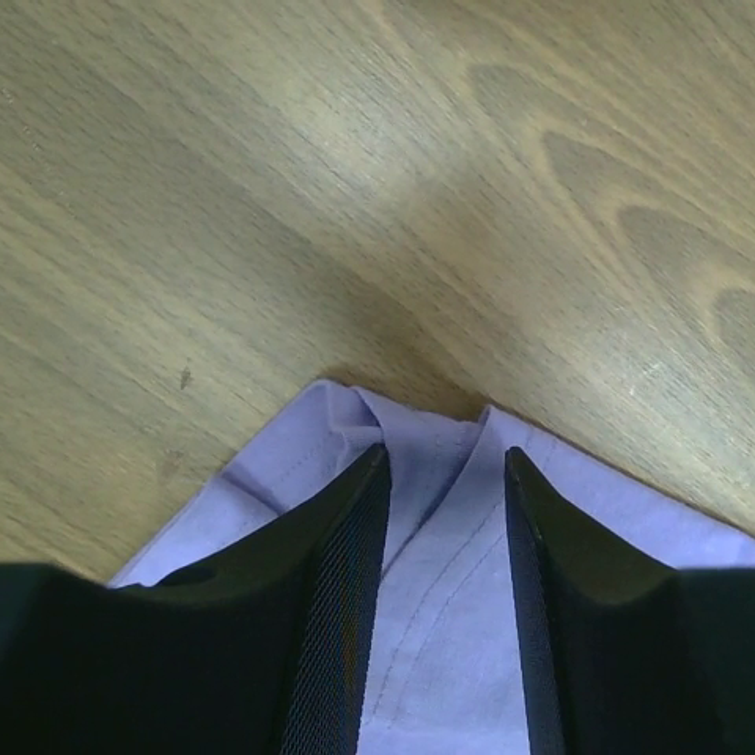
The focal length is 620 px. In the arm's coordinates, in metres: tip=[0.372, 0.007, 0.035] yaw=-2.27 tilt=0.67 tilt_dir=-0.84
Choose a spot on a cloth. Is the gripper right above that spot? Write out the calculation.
Cloth: pixel (442, 692)
Where the gripper would land: (439, 441)
Error right in the picture ≈ 0.000 m
Error up in the picture ≈ -0.082 m
Picture right, in the arm's axes = (cos(yaw), sin(yaw)) = (cos(-2.27), sin(-2.27)) = (-0.644, -0.765)
Picture up, in the arm's axes = (-sin(yaw), cos(yaw)) = (0.765, -0.644)
Move = error right * picture right + error up * picture up = 0.000 * (-0.644, -0.765) + (-0.082) * (0.765, -0.644) = (-0.063, 0.053) m
Target = tip + move = (0.372, 0.007) + (-0.063, 0.053) = (0.309, 0.060) m
Distance to move = sqrt((-0.063)^2 + 0.053^2) = 0.082 m
Lined up (within 0.02 m)? 0.082 >= 0.02, so no
